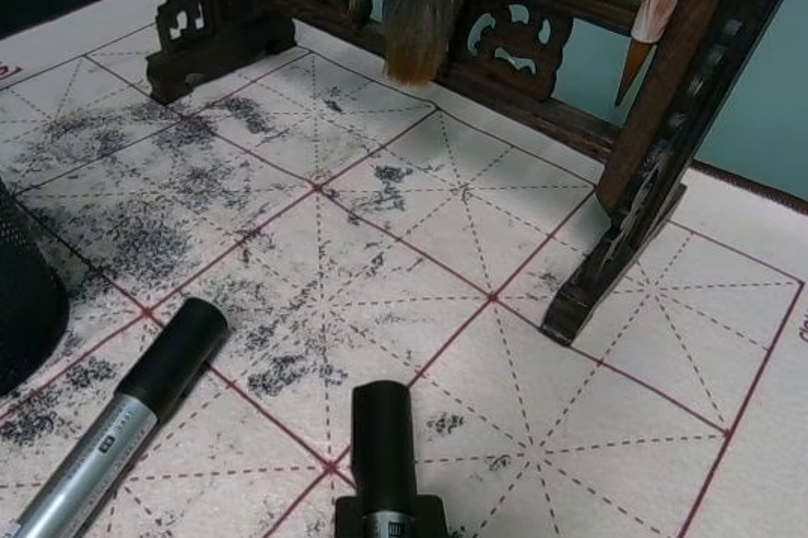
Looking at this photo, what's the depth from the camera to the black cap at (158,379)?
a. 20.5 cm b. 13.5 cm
a
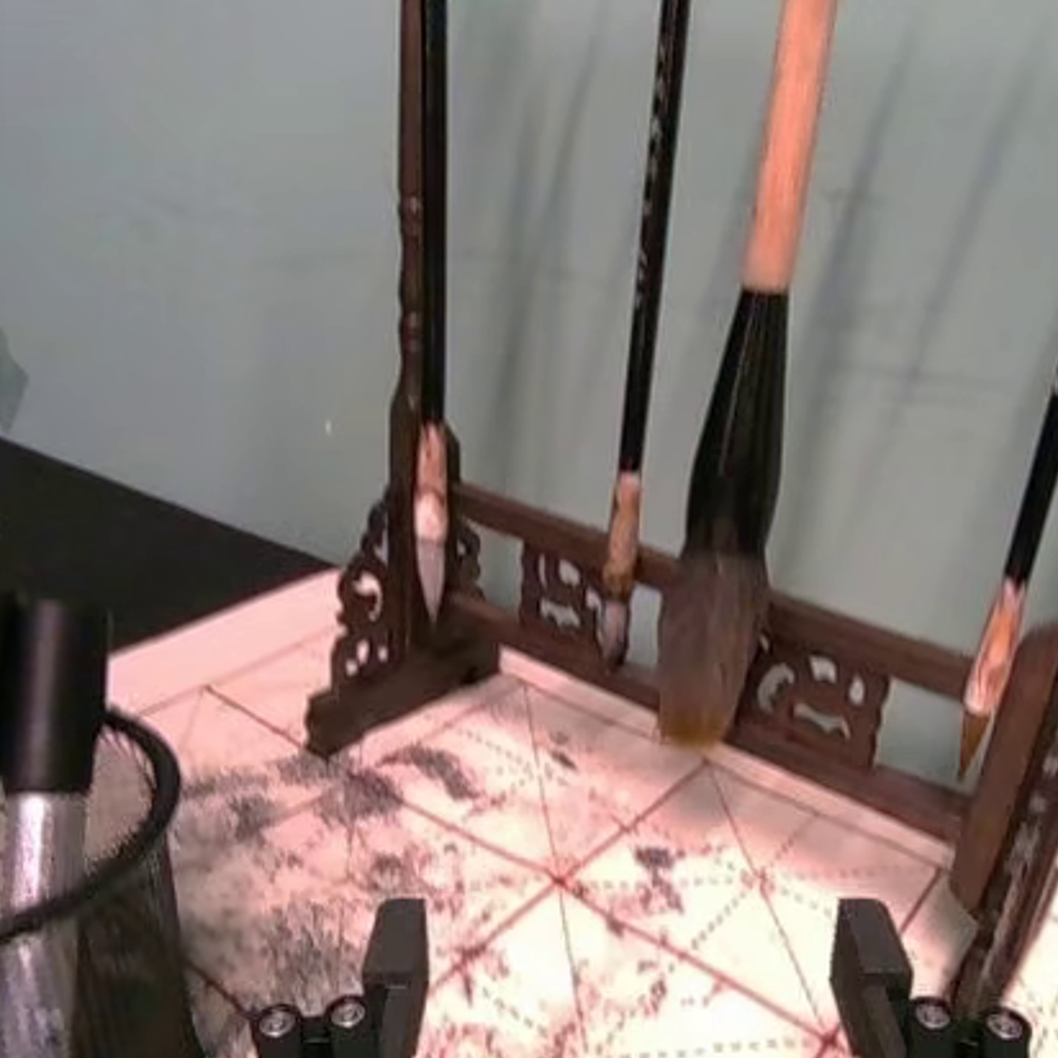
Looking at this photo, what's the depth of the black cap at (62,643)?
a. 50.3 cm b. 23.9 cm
b
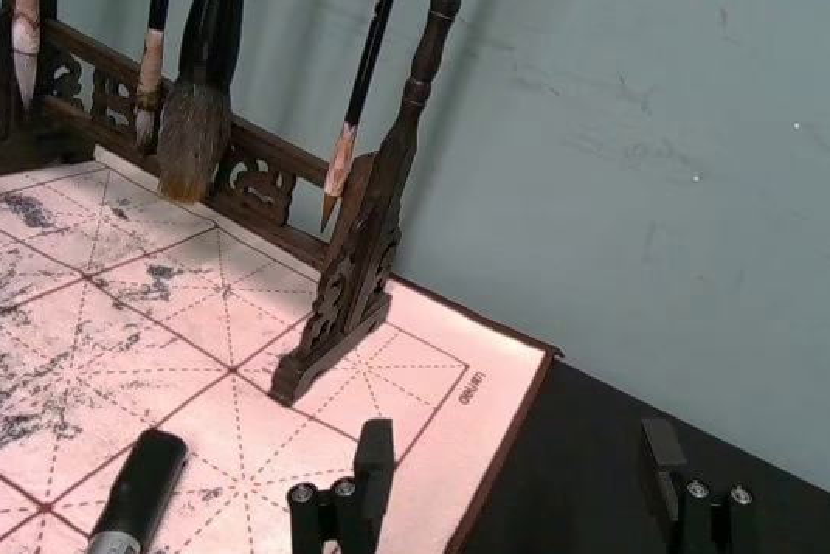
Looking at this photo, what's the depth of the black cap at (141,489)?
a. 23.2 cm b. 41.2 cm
a
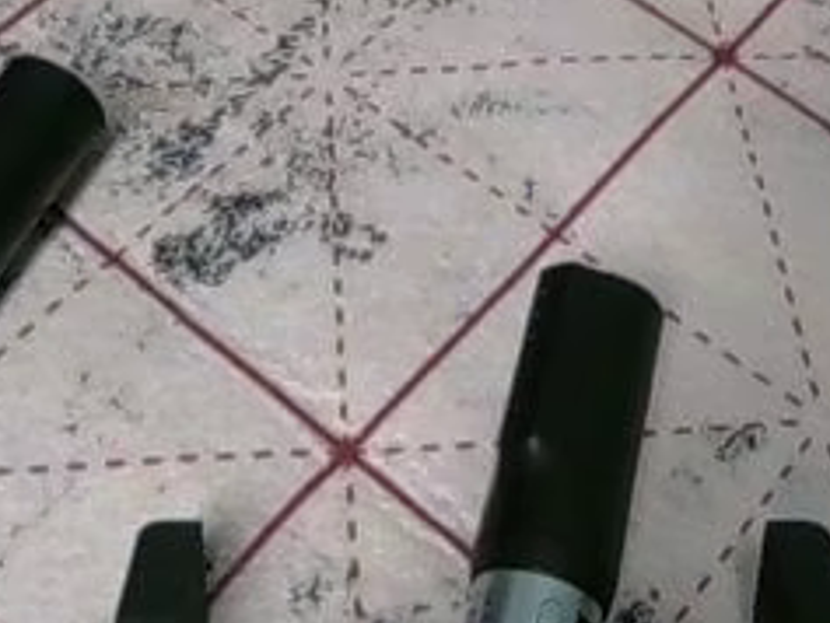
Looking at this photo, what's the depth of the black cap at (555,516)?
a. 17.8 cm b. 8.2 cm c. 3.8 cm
a
